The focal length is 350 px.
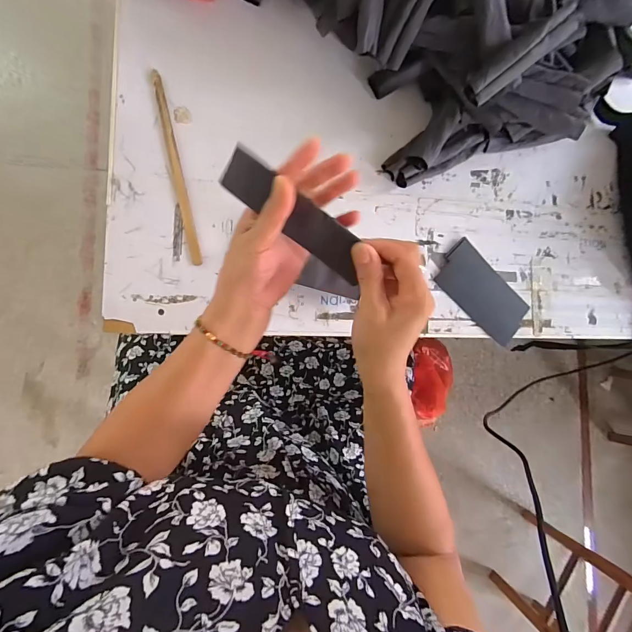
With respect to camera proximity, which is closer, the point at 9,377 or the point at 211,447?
the point at 211,447

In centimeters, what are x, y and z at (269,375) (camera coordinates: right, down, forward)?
(-9.6, 12.3, 73.4)

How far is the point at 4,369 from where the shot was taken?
3.805 feet

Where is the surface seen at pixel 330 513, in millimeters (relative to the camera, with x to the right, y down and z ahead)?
(12, 171, 308)

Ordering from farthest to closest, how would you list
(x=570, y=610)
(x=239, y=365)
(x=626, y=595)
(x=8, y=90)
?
1. (x=570, y=610)
2. (x=8, y=90)
3. (x=626, y=595)
4. (x=239, y=365)

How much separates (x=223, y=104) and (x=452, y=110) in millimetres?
325

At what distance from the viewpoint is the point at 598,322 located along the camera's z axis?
0.576 m

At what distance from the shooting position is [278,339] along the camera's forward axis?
739mm

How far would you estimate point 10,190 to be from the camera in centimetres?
109.7

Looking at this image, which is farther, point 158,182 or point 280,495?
point 158,182

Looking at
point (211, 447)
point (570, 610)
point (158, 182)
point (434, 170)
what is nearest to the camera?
point (211, 447)

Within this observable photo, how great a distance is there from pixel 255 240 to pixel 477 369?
4.259 ft

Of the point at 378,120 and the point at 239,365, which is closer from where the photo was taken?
the point at 239,365

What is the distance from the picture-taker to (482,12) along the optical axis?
1.366 ft

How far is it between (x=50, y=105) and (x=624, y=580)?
2.444 m

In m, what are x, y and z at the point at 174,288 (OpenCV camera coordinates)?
(-0.189, -0.037, 0.473)

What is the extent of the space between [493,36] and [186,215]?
44.2 cm

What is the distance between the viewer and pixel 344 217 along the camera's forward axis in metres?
0.349

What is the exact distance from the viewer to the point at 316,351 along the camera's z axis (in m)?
0.746

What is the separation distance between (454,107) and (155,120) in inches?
16.35

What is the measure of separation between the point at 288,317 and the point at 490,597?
138.5cm

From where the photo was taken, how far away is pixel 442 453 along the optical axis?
1386mm

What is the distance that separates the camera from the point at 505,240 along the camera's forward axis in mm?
558
